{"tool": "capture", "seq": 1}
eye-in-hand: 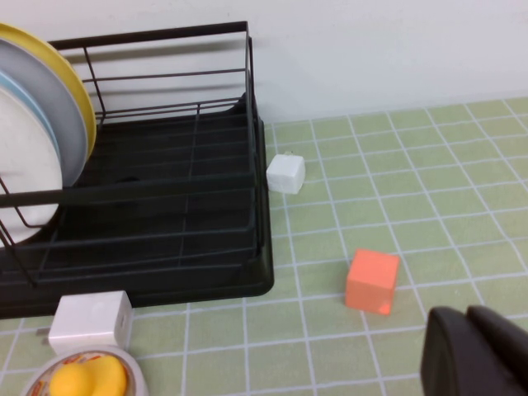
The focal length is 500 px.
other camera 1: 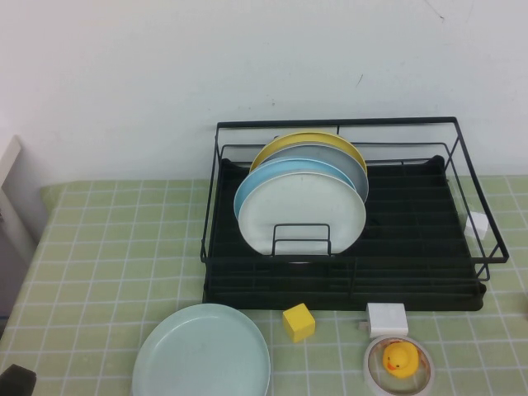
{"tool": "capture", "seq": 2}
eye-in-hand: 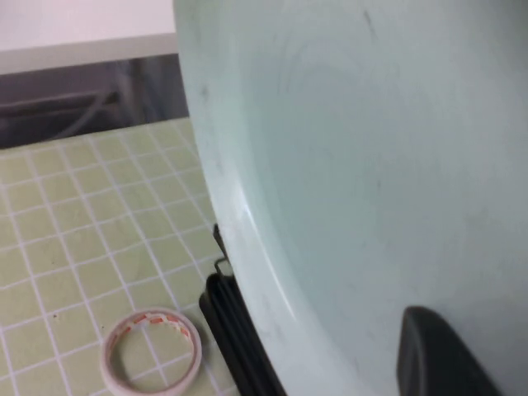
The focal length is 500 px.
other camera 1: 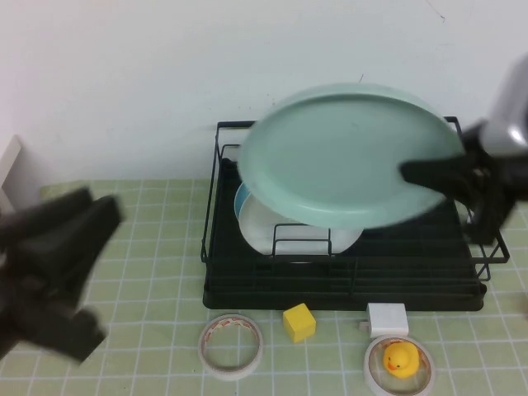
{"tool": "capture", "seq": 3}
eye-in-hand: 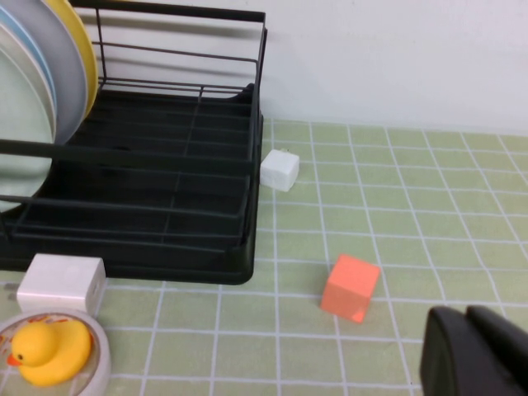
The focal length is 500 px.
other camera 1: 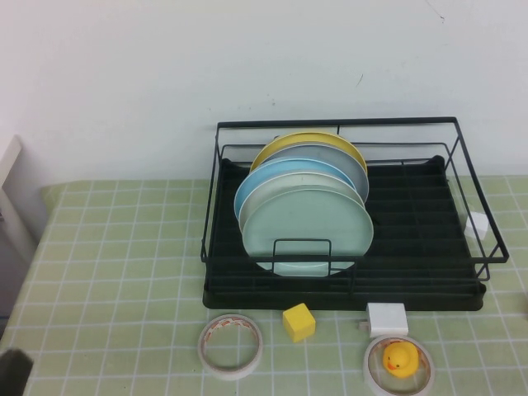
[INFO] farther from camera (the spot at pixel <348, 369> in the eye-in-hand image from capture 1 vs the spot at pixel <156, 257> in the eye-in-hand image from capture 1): The spot at pixel <156, 257> in the eye-in-hand image from capture 1.
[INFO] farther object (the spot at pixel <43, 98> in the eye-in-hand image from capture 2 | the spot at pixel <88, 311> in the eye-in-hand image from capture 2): The spot at pixel <43, 98> in the eye-in-hand image from capture 2.
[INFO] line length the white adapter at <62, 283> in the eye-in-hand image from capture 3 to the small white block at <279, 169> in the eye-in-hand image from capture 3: 25 centimetres.
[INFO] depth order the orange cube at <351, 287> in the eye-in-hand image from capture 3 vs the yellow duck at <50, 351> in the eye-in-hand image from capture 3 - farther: The orange cube.
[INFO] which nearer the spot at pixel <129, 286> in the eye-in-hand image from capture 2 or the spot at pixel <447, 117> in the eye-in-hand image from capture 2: The spot at pixel <447, 117> in the eye-in-hand image from capture 2.
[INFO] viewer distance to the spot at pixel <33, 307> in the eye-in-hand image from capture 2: 50 centimetres.
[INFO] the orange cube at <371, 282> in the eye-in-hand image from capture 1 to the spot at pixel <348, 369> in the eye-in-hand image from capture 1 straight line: 7 centimetres.
